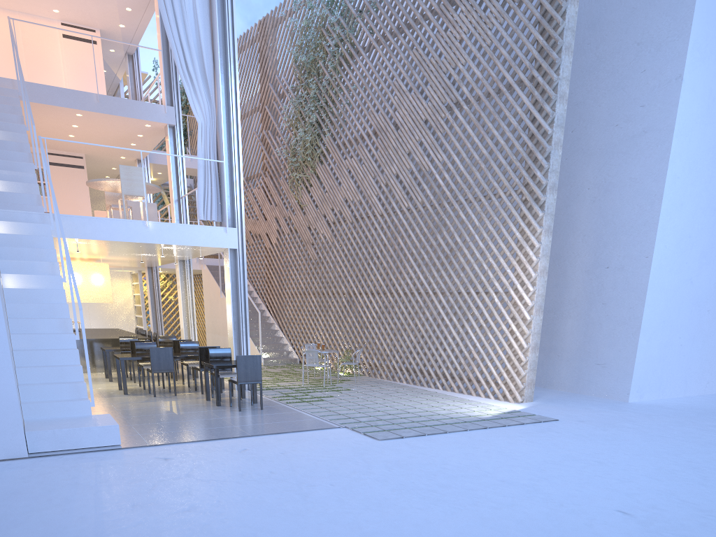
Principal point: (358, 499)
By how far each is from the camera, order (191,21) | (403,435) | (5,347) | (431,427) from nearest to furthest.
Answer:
(5,347) → (403,435) → (431,427) → (191,21)

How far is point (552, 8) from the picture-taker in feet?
13.5

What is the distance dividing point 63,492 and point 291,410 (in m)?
2.18

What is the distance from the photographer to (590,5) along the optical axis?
16.2 feet

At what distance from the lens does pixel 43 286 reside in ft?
12.9

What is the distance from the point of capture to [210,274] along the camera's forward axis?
328 inches

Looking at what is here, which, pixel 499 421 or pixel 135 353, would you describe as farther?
pixel 135 353

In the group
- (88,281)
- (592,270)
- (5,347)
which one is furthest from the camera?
(88,281)

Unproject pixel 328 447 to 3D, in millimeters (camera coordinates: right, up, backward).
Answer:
(-170, 309, -3380)

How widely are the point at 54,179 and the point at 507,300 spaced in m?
6.17

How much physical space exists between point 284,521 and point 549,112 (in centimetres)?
398

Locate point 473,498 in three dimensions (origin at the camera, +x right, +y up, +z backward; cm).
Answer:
(51, 0, -252)

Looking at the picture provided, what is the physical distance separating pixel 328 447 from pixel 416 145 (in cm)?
370

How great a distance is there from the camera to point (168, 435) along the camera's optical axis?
139 inches

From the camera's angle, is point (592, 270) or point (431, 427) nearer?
point (431, 427)

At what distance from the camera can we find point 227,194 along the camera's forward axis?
16.2ft

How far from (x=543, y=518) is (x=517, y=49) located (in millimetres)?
4125

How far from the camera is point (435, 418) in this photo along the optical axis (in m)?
4.23

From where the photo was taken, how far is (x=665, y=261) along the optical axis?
16.0 ft

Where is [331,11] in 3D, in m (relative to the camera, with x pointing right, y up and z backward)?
(-0.28, 5.17, -6.09)

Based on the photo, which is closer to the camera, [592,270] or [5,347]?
[5,347]

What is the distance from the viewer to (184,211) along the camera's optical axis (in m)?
6.40

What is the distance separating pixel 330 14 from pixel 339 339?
10.8 feet
